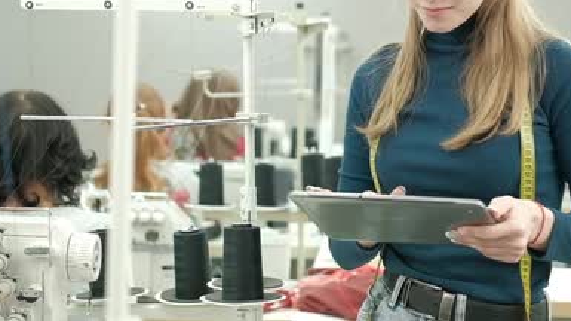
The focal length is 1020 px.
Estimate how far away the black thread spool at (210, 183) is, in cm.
332.2
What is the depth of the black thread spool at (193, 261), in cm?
189.8
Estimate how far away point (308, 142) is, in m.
4.971
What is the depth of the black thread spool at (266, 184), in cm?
333.2
